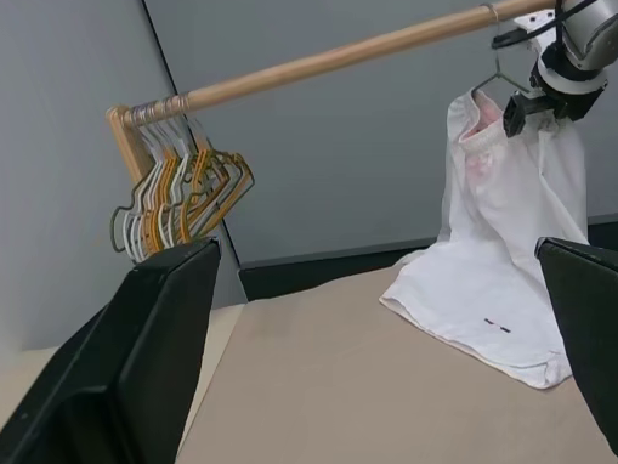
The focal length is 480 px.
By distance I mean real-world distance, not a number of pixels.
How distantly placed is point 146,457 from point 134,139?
0.683 m

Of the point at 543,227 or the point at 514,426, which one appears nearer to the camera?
the point at 514,426

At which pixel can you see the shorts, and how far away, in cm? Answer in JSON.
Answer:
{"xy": [503, 239], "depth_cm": 57.7}

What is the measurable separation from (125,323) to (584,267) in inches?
3.02

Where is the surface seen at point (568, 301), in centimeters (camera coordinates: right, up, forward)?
(4.9, -1.3, 8.7)

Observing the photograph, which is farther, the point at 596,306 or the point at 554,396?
the point at 554,396

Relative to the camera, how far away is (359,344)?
0.534m

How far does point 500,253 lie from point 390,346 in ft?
0.703

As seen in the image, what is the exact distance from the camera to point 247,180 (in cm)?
81.5

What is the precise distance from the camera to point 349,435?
40.8 centimetres

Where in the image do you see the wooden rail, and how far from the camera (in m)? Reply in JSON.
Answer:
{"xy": [346, 55], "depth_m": 0.644}

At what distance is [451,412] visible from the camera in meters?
0.398

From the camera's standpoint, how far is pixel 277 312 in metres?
0.664

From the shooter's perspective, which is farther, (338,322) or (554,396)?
(338,322)

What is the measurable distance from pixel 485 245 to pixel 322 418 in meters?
0.339

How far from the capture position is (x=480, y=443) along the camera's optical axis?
35.7cm

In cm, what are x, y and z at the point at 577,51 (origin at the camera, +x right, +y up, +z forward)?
(23.9, 16.1, 40.7)

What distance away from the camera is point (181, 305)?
3.07 inches

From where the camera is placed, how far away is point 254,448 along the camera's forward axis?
0.428 m
